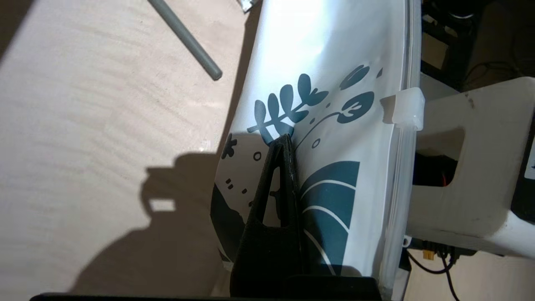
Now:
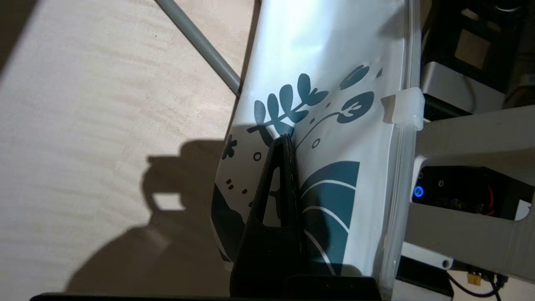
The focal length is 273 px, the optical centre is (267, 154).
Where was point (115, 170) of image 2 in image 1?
[103, 133]
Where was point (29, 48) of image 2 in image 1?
[31, 27]
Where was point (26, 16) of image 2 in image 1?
out of view
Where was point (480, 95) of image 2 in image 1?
[437, 92]
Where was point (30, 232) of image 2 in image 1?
[28, 182]
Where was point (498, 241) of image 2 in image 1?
[430, 206]
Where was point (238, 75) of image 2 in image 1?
[211, 58]
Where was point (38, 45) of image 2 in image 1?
[38, 25]
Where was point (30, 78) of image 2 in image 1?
[31, 52]
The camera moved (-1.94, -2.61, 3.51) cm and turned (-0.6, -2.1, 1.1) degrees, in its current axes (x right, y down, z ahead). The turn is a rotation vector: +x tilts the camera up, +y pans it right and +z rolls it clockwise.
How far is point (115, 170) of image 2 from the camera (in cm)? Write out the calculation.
Same point in image 1: (103, 133)
Lens distortion: small
With the camera's turn undone = (103, 133) rotated by (0.6, 2.1, -1.1) degrees = (116, 134)
Shift in y = 134 - 170 = -36 px
Pixels from centre = 134 - 154 = -20 px
Depth = (focal length · move down - pixels from centre · move ahead) / shift = (273 · (-2.61) - (-20) · 3.51) / (-36) = (-712.53 - (-70.2)) / (-36) = -642.33 / (-36) = 17.8 cm
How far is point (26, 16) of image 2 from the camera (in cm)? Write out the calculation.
Same point in image 1: out of view, so can't triangulate
Estimated depth ≈ 16.9 cm
